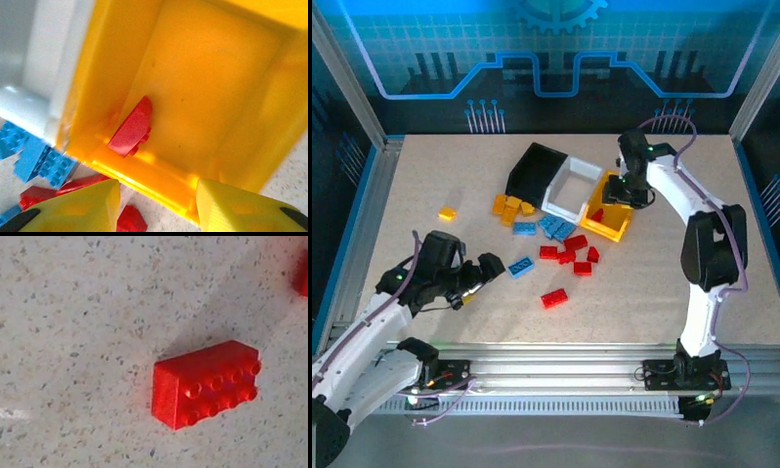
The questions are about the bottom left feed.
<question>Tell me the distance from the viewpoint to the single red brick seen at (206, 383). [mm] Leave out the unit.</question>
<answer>250</answer>
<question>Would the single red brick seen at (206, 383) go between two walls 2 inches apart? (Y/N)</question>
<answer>Y.</answer>
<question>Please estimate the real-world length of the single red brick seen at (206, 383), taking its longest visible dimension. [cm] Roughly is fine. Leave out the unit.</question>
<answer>7</answer>
